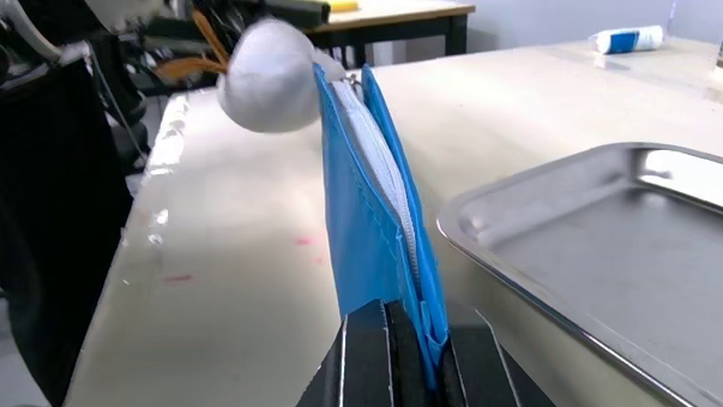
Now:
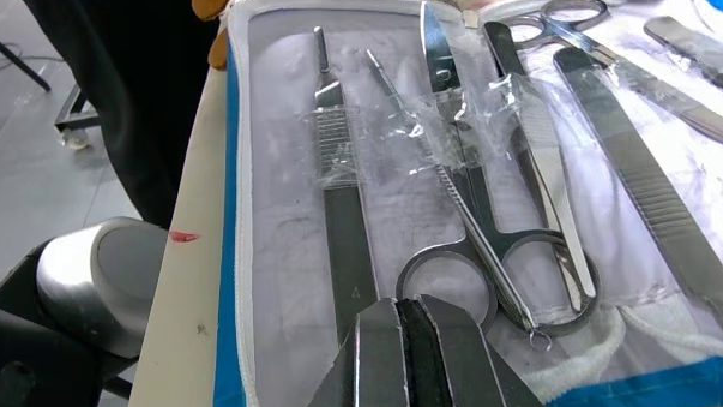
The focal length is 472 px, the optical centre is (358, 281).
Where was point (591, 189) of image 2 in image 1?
hidden
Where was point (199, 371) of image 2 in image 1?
out of view
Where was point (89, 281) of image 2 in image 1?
out of view
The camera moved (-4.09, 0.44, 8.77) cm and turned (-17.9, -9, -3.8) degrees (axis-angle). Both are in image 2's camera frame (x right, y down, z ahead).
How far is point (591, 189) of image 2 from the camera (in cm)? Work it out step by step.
Match in image 1: hidden, so can't triangulate
Depth by eye ~ 12.1 cm
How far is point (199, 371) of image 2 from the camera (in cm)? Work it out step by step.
Match in image 1: out of view, so can't triangulate
Depth by eye ~ 10.8 cm
